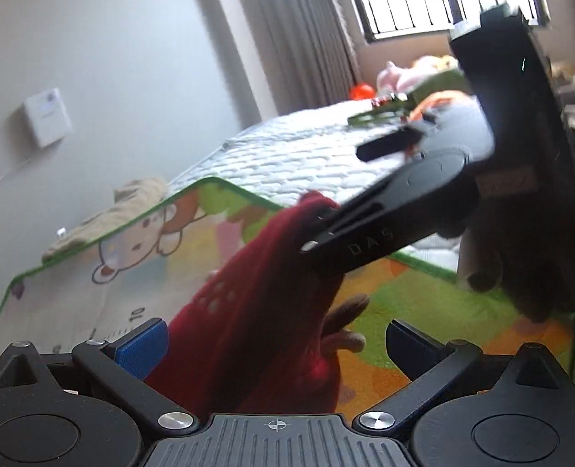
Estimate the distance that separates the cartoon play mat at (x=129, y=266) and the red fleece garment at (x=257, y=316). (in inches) 19.4 inches
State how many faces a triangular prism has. A triangular prism has five faces.
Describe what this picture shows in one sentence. A black robotic gripper holds up a piece of red cloth above a colorful cartoon-printed mat, with white quilted bedding and a window in the background.
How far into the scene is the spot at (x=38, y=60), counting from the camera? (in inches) 28.9 inches
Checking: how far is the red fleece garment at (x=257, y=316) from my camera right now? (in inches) 6.2 inches
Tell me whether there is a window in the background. Yes, part of a window with bars is visible at the top.
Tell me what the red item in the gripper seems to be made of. Soft fabric
